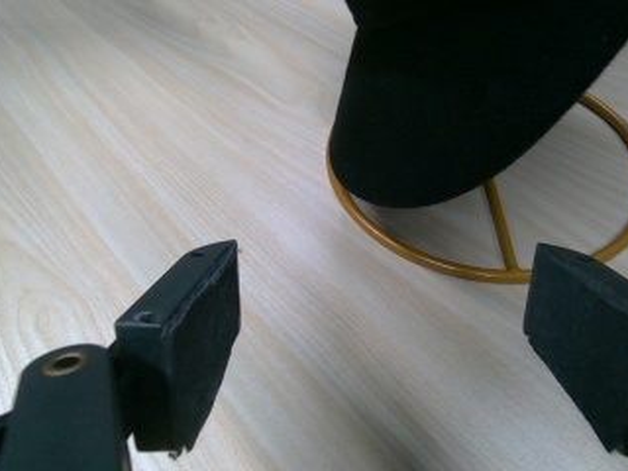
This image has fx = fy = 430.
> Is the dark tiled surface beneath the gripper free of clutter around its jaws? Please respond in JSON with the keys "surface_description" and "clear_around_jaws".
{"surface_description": "The surface is not dark tile; it is pale, with a wood-grain pattern.", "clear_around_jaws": true}
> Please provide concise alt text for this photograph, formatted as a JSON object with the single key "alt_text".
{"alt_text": "A robot gripper's two dark jaws above a pale wood-grain surface, with a black object resting on a gold-coloured circular wire base."}
> Pixel (126, 193) from the stand at (503, 248), distance?
Best guess: 18.3 centimeters.
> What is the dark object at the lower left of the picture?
It is one of the gripper's jaws.
